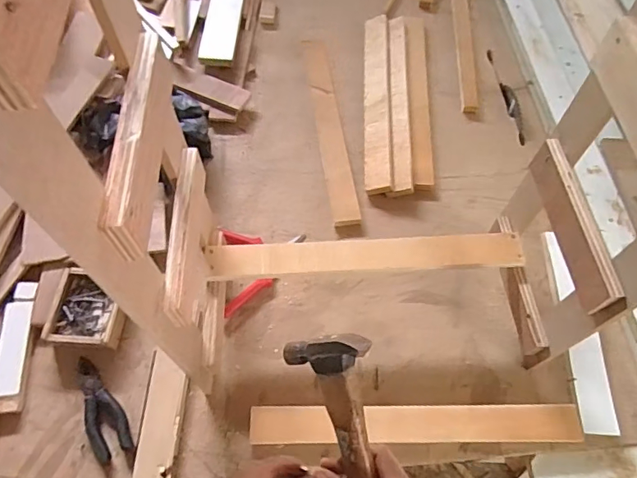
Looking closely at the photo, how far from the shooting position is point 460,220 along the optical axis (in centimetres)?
79.7

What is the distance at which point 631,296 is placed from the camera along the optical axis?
44.5 centimetres

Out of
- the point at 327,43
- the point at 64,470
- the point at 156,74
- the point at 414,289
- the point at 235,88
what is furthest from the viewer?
the point at 327,43

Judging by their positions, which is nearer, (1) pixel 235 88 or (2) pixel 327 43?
(1) pixel 235 88

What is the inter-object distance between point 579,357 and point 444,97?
51.5 cm

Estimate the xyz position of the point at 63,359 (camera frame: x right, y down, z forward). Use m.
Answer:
(-0.360, 0.170, 0.680)

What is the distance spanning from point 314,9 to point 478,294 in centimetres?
72.2

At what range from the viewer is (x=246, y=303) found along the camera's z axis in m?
0.725

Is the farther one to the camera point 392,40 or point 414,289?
point 392,40

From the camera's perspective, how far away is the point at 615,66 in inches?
16.23

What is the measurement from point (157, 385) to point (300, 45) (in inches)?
28.30

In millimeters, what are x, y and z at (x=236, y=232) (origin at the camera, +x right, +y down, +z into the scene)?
(-133, -11, 778)

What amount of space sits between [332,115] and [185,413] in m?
0.563

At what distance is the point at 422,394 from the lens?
2.196 feet

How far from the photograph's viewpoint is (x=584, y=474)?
629 mm

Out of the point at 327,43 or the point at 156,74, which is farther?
the point at 327,43

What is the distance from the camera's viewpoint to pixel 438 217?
80.7 centimetres

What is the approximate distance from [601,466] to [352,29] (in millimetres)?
886

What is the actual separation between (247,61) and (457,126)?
1.405 ft

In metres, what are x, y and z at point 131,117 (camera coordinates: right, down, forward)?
(-0.140, -0.091, 0.361)

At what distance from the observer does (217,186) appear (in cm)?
82.2

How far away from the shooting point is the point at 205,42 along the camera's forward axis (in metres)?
0.941

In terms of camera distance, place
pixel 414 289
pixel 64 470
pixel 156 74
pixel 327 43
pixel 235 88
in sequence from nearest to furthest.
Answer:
pixel 156 74, pixel 64 470, pixel 414 289, pixel 235 88, pixel 327 43
